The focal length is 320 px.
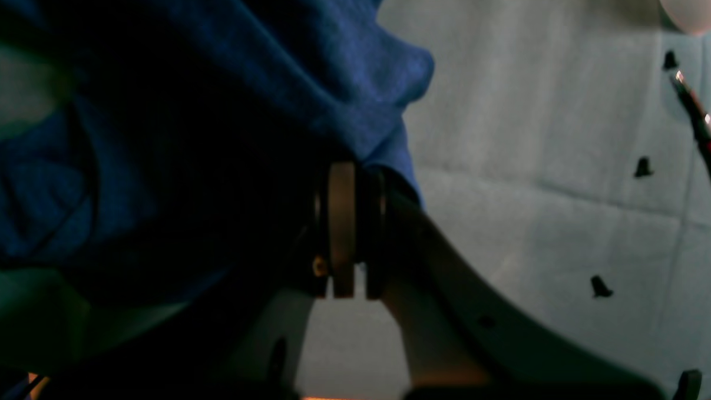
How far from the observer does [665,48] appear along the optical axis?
0.831 feet

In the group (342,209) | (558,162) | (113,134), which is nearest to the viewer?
(342,209)

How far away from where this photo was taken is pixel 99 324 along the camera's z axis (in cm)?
15.6

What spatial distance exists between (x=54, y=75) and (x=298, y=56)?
12.0 cm

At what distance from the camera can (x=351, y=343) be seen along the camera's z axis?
0.21 metres

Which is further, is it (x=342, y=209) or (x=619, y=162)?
(x=619, y=162)

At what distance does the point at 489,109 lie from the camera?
8.81 inches

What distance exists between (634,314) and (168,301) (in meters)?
0.34

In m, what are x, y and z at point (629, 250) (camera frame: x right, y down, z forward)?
(0.223, 0.041, 0.261)

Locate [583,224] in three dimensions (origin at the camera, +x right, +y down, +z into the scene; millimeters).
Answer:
(176, 19, 249)

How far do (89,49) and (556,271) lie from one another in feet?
1.04

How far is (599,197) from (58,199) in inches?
13.57

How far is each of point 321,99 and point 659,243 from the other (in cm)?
31.4

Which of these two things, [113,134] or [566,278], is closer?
[113,134]

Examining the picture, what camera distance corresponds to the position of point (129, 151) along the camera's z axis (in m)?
0.15

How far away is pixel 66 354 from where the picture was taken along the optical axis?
14.9 centimetres

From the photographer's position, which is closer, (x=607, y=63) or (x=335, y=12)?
(x=335, y=12)

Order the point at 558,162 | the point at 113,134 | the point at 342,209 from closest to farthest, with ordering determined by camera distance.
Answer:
the point at 342,209 < the point at 113,134 < the point at 558,162

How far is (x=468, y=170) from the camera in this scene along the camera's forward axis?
0.735 feet

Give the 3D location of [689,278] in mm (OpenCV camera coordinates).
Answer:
(293, 69, 279)

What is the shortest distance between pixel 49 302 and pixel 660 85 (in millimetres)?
425

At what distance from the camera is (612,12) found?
0.24m

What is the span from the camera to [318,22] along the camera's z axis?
121 mm
